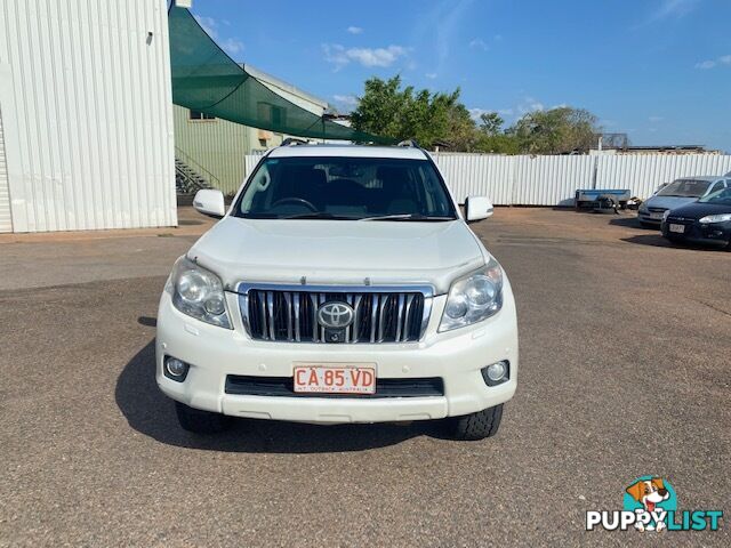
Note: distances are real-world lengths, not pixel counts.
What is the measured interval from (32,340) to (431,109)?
2938 centimetres

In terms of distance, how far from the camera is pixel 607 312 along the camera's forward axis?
5992 mm

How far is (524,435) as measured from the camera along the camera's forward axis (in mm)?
3133

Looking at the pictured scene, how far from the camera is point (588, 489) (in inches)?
103

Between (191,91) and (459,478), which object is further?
(191,91)

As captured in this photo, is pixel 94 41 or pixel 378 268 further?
pixel 94 41

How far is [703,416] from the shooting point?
344cm

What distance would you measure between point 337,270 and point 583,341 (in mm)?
3255

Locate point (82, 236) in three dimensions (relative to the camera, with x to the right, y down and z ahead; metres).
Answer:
(-5.91, -0.78, 11.14)

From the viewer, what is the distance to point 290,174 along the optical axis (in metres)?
4.11

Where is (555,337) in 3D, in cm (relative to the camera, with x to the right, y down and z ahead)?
(179, 60, 502)

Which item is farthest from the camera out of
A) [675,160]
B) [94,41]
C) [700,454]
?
[675,160]

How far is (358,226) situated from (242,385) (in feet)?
4.21

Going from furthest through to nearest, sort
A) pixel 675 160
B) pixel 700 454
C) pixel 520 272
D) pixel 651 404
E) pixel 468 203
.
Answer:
pixel 675 160 → pixel 520 272 → pixel 468 203 → pixel 651 404 → pixel 700 454

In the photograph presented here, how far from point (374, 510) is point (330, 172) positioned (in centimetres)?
252

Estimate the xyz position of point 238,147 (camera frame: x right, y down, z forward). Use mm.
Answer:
(-6217, -6161, 26016)

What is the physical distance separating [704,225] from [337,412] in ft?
36.2

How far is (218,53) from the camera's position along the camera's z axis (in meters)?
12.1

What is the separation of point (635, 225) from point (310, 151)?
14571mm

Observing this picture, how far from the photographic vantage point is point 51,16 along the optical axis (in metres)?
10.9

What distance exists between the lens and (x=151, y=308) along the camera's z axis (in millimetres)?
5734

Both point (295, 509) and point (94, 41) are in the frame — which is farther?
point (94, 41)

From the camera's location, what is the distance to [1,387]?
3660 mm
